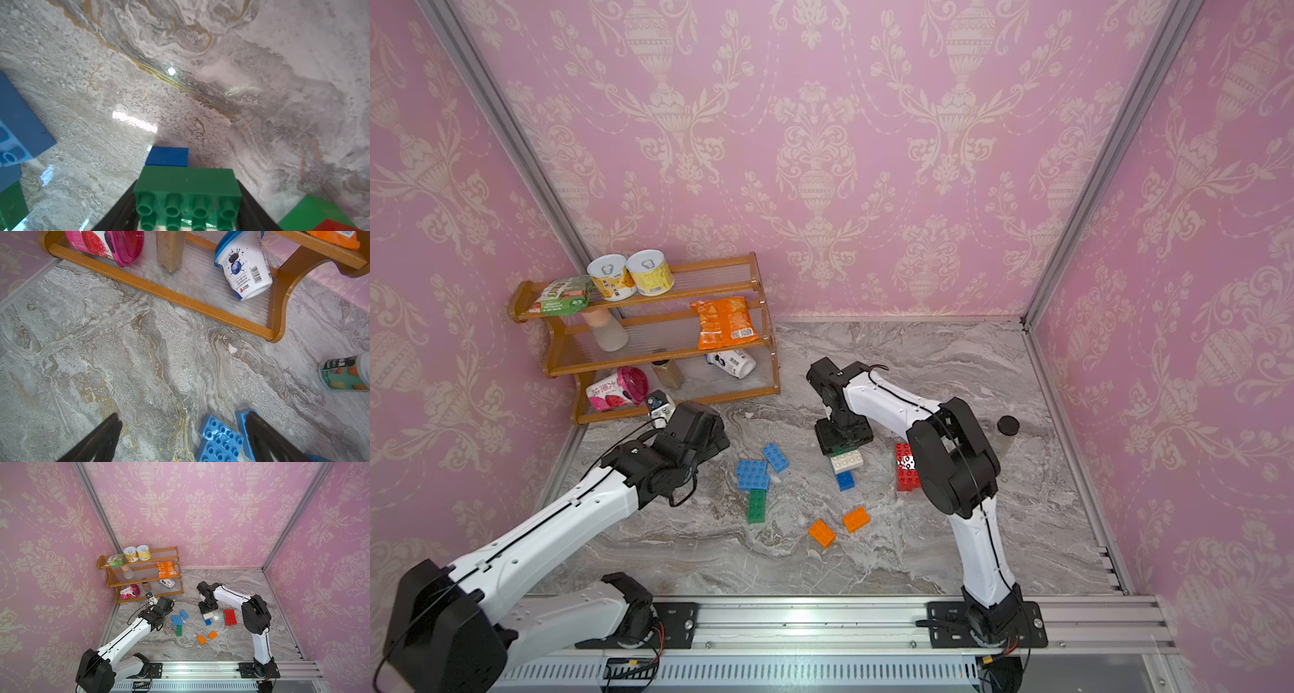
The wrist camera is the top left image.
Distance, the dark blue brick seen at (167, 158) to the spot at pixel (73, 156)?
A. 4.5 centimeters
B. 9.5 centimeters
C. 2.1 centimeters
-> B
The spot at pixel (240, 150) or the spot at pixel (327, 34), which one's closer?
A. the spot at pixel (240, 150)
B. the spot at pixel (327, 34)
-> B
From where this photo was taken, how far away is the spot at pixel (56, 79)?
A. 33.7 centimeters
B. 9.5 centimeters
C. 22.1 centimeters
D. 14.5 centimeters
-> B
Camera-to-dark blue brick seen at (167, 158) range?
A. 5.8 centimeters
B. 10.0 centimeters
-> B
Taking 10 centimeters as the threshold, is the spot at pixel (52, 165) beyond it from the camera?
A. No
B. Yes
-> B
